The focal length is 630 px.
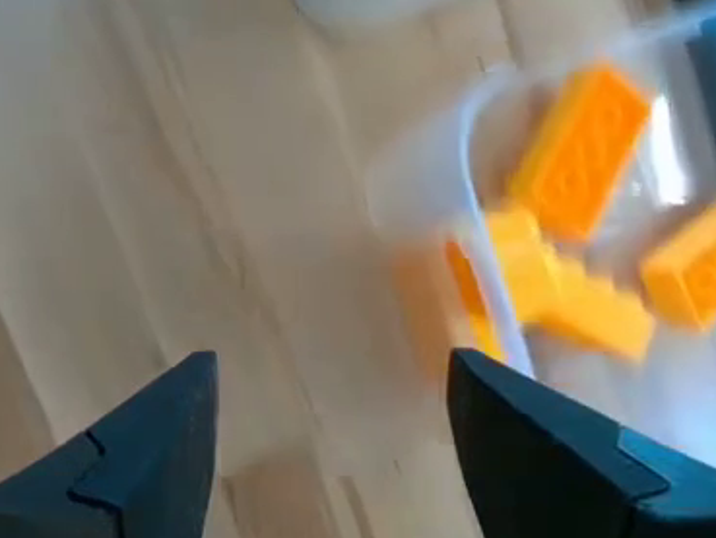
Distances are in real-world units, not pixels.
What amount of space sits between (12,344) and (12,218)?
0.042m

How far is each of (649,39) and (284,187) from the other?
0.617ft

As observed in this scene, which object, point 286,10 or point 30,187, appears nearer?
point 30,187

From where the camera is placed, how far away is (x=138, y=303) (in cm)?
21.3

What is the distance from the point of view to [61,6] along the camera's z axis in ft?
0.656

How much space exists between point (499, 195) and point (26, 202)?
0.184 meters

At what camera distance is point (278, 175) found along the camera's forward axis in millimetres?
234

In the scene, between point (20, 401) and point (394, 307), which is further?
point (394, 307)

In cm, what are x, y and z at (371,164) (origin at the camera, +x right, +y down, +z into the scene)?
(0.5, -4.1, 25.0)

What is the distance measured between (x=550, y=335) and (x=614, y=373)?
44 mm

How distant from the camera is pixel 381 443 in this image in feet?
0.839

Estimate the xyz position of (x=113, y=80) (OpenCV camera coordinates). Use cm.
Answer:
(-8.5, -6.5, 20.8)

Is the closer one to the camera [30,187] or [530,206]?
[30,187]

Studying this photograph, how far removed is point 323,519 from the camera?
24.6 centimetres

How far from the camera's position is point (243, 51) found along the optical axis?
227 millimetres

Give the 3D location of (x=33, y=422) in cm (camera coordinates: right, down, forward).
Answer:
(-10.9, 5.2, 19.9)

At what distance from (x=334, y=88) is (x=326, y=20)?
0.026m

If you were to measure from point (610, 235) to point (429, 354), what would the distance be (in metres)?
0.104

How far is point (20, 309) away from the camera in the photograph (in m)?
0.197

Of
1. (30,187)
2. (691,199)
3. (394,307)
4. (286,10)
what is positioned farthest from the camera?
(691,199)

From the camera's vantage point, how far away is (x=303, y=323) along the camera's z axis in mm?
240

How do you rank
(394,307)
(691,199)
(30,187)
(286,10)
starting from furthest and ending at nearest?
1. (691,199)
2. (394,307)
3. (286,10)
4. (30,187)

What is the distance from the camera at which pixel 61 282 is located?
0.662ft
